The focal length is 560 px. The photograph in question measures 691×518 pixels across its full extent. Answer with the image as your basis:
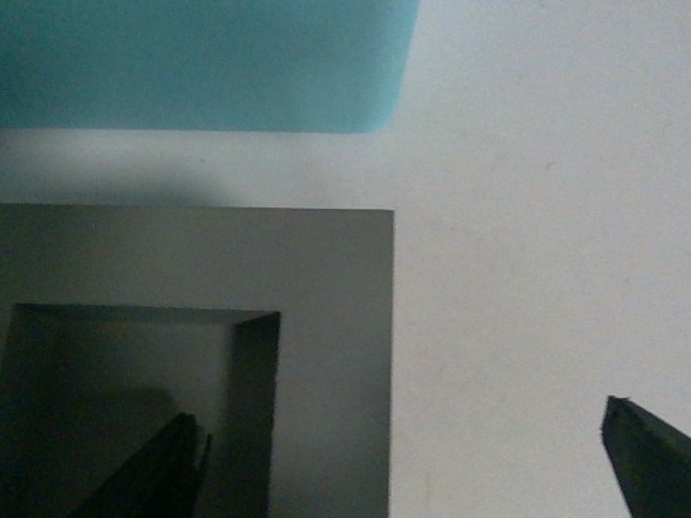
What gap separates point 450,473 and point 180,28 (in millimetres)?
145

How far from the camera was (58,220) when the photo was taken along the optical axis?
10.5 centimetres

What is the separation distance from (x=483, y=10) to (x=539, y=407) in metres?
0.146

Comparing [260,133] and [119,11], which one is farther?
[260,133]

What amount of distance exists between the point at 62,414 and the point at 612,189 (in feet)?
0.580

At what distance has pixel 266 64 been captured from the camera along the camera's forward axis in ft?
0.523

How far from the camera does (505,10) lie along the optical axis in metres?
0.217

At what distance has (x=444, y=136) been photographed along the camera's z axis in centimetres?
20.0

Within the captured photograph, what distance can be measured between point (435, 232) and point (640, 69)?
0.098 m

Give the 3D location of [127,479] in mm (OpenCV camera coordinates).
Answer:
(-32, 32, 79)

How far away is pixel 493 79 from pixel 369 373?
149 millimetres

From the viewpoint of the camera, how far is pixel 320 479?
0.088 metres

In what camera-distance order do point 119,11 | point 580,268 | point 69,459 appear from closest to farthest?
1. point 69,459
2. point 119,11
3. point 580,268

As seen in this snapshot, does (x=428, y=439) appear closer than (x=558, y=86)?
Yes

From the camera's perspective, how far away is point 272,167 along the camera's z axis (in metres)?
0.198

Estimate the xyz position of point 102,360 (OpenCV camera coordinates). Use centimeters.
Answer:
(-4.9, 2.0, 11.0)

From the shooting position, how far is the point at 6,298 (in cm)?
10.1

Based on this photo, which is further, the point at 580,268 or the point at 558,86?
the point at 558,86

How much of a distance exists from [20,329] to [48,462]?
0.086 ft

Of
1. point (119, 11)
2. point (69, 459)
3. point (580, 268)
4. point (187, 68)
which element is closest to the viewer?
point (69, 459)

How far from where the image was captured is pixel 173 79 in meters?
0.168

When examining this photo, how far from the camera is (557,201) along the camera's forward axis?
0.628 feet

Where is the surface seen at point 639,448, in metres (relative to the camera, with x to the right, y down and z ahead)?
(0.048, 0.031, 0.091)
